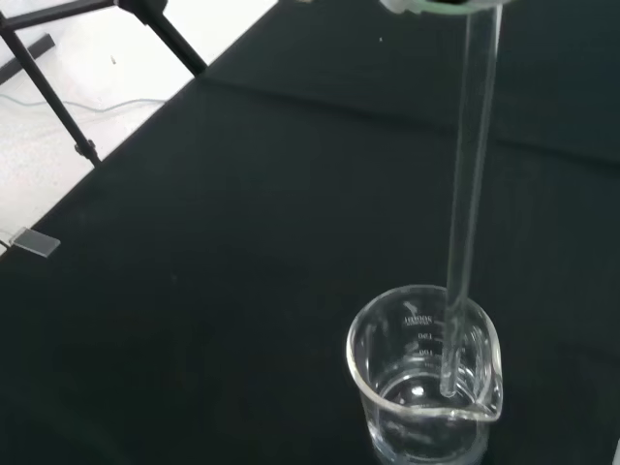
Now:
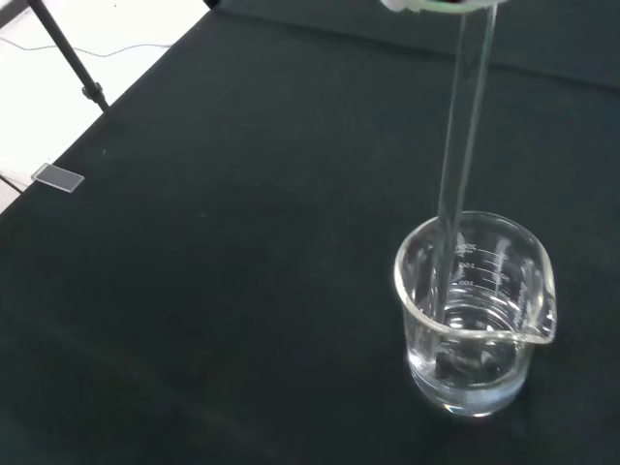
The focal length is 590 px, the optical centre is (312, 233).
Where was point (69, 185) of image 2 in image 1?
[45, 249]
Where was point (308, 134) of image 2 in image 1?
[281, 197]
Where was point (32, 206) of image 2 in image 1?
[7, 270]
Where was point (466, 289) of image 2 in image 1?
[425, 358]
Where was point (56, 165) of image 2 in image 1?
[34, 229]
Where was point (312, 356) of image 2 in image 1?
[276, 427]
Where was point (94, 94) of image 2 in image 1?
[86, 151]
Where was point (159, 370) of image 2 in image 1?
[122, 441]
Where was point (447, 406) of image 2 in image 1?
out of view
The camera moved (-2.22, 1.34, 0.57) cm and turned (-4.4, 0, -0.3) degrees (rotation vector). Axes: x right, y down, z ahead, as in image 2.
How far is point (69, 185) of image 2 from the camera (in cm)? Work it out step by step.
Match in image 1: (45, 249)
Lens distortion: small
Without the rotation = (45, 249) rotated by (4.4, 0, 0.3) degrees = (45, 202)
Parallax in x = 45 - 69 = -24 px
Pixels from centre = 45 - 312 = -267 px
Depth = (focal length × move right - pixels from centre × move ahead) / parallax = (590 × (-2.22) - (-267) × 0.57) / (-24) = (-1309.8 - (-152.19)) / (-24) = -1157.61 / (-24) = 48.2 cm
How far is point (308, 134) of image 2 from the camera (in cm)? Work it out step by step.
Match in image 1: (281, 197)
Lens distortion: small
Without the rotation = (281, 197) rotated by (4.4, 0, 0.3) degrees = (281, 151)
Parallax in x = 281 - 308 = -27 px
Pixels from centre = 281 - 312 = -31 px
Depth = (focal length × move right - pixels from centre × move ahead) / parallax = (590 × (-2.22) - (-31) × 0.57) / (-27) = (-1309.8 - (-17.67)) / (-27) = -1292.13 / (-27) = 47.9 cm
